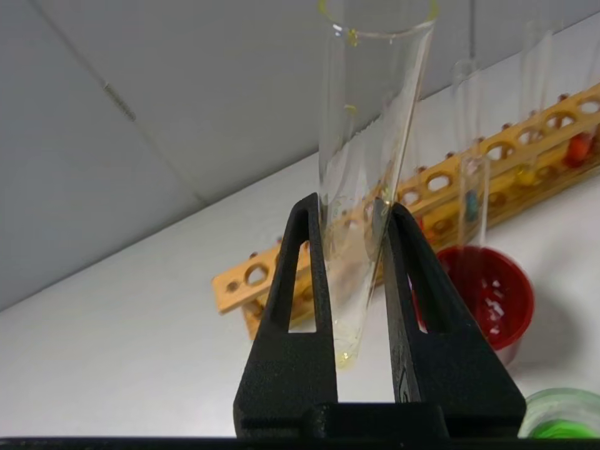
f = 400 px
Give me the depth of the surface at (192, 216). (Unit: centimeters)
That's 55.6 centimeters.
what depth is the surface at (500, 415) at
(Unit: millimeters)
63 millimeters or so.
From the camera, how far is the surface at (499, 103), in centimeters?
Roughly 48.5 centimeters.
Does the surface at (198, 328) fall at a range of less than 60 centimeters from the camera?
yes
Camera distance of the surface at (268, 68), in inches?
Looks like 17.7 inches.
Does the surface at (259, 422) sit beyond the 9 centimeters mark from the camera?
no
